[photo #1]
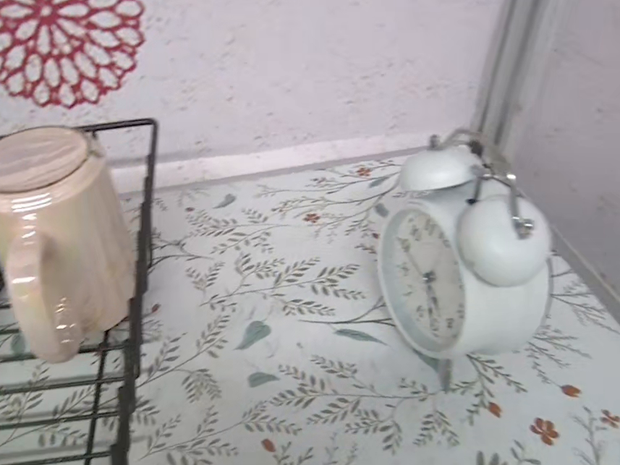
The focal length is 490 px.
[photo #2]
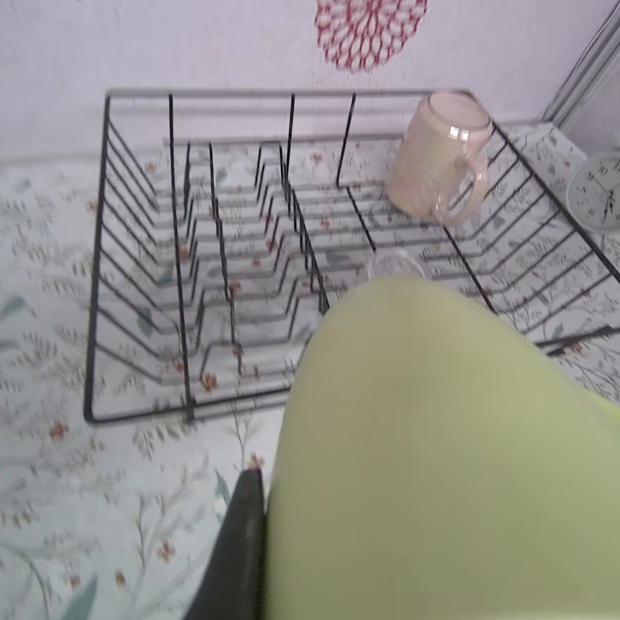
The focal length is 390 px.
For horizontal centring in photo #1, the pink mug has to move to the right.
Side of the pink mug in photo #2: right.
